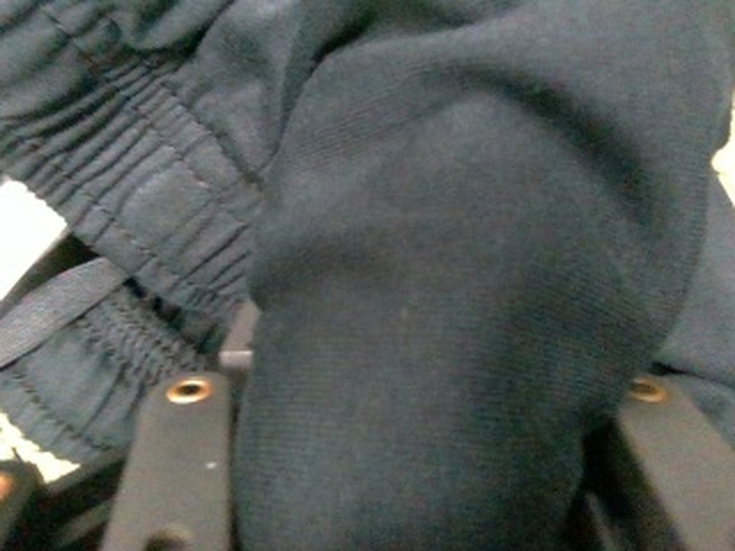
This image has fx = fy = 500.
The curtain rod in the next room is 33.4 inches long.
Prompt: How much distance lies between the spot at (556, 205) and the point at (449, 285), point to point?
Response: 1.7 centimetres.

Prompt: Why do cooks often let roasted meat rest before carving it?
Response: Resting helps the meat keep its juices when it is cut.

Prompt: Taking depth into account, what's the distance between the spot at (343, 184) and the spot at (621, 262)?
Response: 3.7 centimetres.

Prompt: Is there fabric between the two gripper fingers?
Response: Yes, there is.

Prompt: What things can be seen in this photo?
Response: Dark fabric, a strap and gripper fingers

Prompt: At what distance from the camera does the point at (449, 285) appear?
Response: 6.0 centimetres.

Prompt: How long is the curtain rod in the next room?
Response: The curtain rod is 33.4 inches long.

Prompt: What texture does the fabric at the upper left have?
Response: Gathered, with stitched ridges

